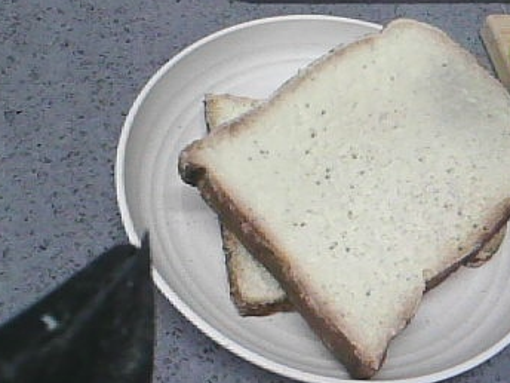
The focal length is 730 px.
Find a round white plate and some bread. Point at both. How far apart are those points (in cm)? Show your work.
Round white plate: pixel (469, 316), depth ~ 31.4 cm
Bread: pixel (374, 172), depth ~ 30.0 cm
Difference across the image ~ 7.5 cm
Depth difference = 31.4 - 30.0 = 1.4 cm
Straight-line distance = sqrt(difference across the image**2 + depth difference**2) = sqrt(7.5**2 + 1.4**2) = 7.6 cm
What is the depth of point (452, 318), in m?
0.313
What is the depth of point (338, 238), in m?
0.283
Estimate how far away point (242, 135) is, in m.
0.292
